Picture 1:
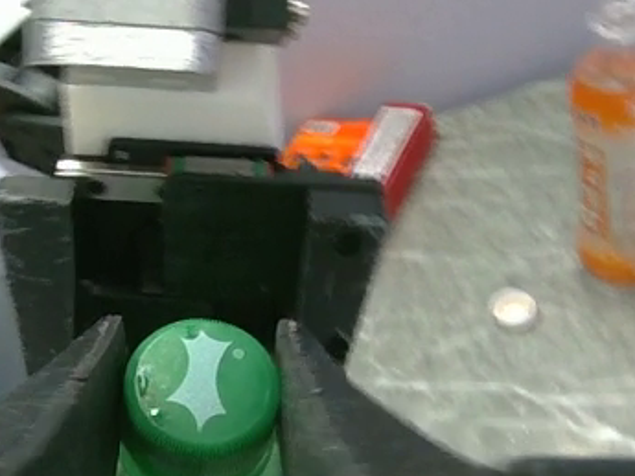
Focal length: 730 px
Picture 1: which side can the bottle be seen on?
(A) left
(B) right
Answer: (B) right
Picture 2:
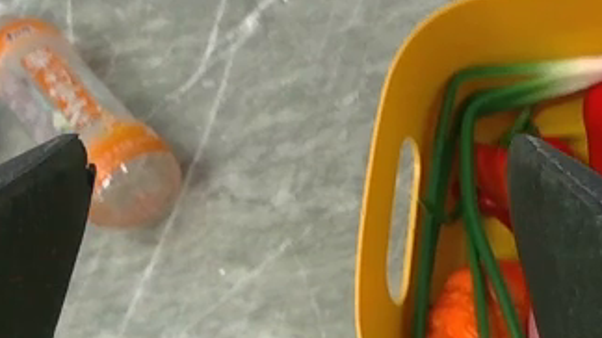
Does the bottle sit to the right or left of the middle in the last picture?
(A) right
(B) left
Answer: (B) left
